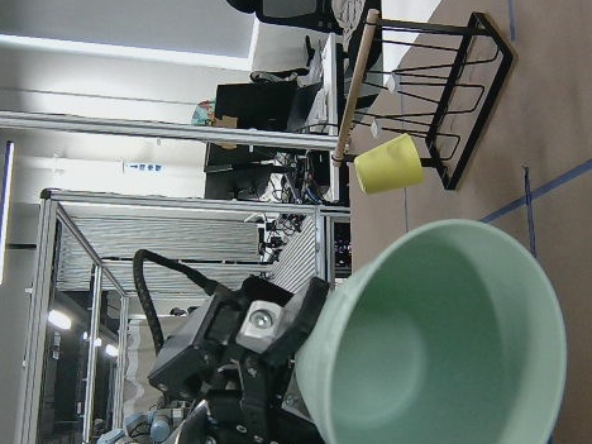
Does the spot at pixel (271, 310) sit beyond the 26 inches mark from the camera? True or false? False.
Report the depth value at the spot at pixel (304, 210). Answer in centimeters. 219.0 centimeters.
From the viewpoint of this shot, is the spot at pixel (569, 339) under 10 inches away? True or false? False.
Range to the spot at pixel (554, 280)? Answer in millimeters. 638 millimeters.
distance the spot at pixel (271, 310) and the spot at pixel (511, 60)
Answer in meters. 0.603 meters.
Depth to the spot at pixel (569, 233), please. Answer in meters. 0.614 meters.
